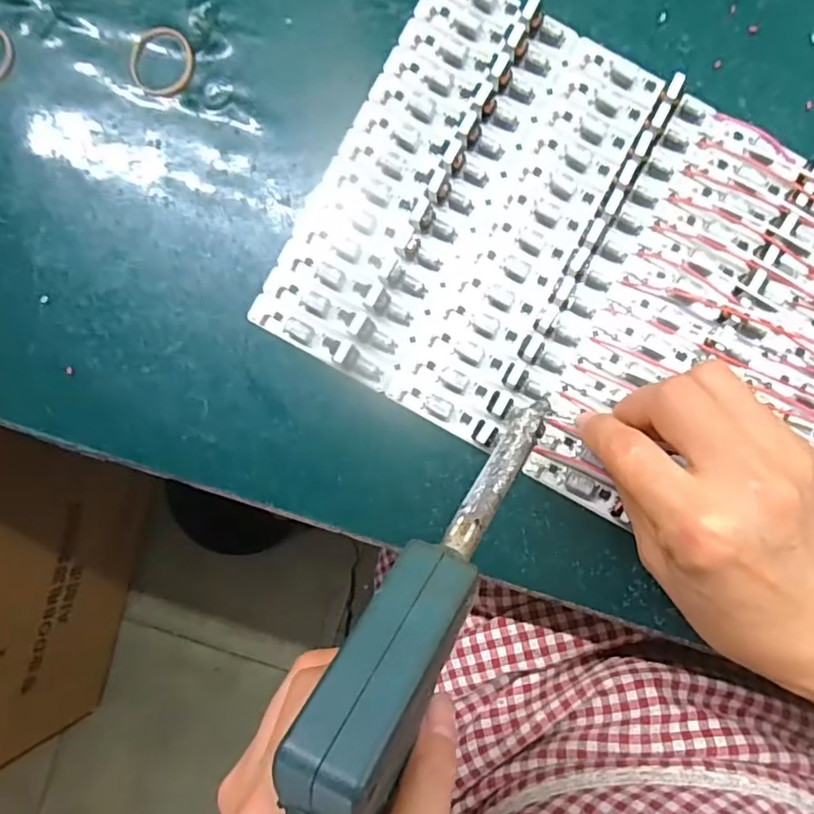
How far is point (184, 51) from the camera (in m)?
0.282
